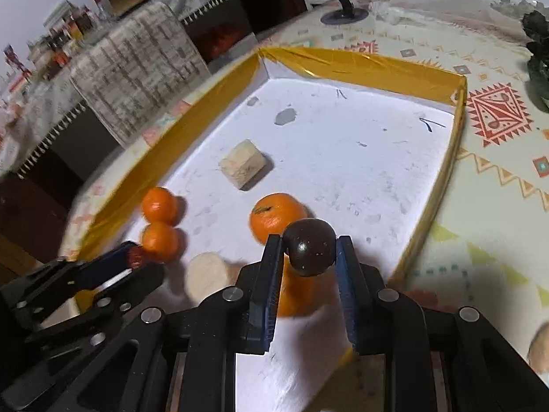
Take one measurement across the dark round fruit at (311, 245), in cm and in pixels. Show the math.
Physical span ≈ 2.7 cm
Endpoints: (301, 219), (322, 273)
Apparent span = √((322 − 301)² + (273 − 219)²) = 58 px
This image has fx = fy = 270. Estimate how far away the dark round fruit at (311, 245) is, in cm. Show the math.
Distance from the camera = focal length × physical span / apparent span = 270 × 2.7 / 58 = 12.6 cm
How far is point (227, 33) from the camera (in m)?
1.32
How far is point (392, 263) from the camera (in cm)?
15.2
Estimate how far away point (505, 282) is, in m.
0.12
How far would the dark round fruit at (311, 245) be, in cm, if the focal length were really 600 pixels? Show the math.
Distance from the camera = focal length × physical span / apparent span = 600 × 2.7 / 58 = 27.9 cm
